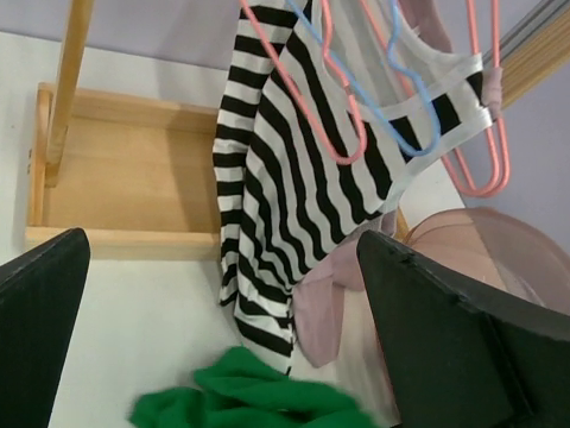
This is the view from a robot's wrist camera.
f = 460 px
<question>Looking at the image, does the green fabric at pixel (251,414) sit to the right of the end effector?</question>
<answer>Yes.</answer>
<question>How much more forward travel do the fingers need to be level with the green fabric at pixel (251,414)? [m] Just the number.</question>
<answer>0.037</answer>
